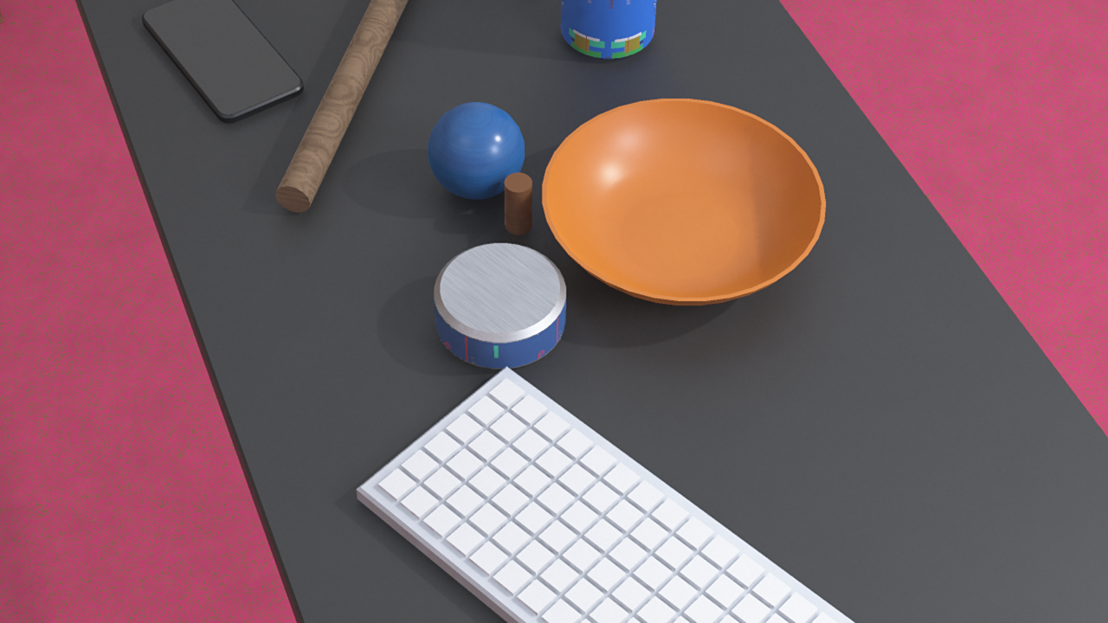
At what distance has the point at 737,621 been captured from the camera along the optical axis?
1.007 metres

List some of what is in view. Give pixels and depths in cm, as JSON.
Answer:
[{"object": "phone", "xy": [222, 56], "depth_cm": 132.3}, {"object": "ball", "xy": [475, 150], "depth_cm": 119.2}]

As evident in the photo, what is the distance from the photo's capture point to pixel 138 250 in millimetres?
2398

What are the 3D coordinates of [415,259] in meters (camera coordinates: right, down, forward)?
(-0.093, -0.035, 1.204)

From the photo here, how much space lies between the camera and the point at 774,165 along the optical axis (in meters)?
1.230

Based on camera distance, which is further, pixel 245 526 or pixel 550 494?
pixel 245 526

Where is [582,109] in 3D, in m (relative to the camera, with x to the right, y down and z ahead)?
(0.021, -0.148, 1.303)

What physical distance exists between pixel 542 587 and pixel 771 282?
0.257 metres

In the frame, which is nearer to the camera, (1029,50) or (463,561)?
(463,561)

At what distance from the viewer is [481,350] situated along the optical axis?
1.126 metres

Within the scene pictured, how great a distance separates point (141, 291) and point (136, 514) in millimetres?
357

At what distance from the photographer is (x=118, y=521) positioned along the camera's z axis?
2.113m

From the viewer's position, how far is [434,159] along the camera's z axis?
1208 mm

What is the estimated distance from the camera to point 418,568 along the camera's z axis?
104.4cm

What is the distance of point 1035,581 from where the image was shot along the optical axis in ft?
3.425

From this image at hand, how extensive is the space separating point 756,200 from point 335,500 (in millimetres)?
367

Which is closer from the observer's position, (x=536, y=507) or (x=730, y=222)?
(x=536, y=507)

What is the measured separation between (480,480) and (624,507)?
87 mm
